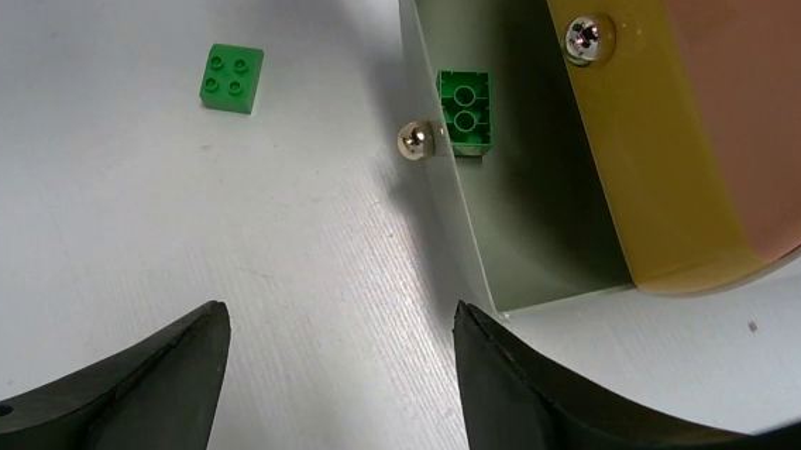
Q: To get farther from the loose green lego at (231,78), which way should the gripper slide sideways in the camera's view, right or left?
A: right
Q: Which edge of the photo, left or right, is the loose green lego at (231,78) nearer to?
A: left
